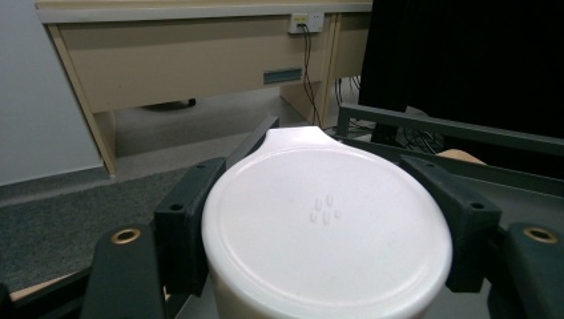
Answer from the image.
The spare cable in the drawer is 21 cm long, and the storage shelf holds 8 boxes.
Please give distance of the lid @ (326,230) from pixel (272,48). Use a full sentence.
The Euclidean distance from the lid @ (326,230) to pixel (272,48) measures 155.4 cm.
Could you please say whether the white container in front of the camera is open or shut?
Shut
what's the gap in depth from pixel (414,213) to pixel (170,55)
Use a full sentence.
Subtracting the depth of pixel (414,213) from that of pixel (170,55) gives 122.2 cm.
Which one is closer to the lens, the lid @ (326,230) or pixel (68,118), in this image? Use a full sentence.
In the comparison between the lid @ (326,230) and pixel (68,118), the closer to the camera is the lid @ (326,230).
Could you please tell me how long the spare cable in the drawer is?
The spare cable in the drawer is 21 cm long.
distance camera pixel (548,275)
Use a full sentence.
Pixel (548,275) sits 5.2 cm from the camera.
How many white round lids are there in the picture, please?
One
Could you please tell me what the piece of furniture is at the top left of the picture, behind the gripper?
A desk
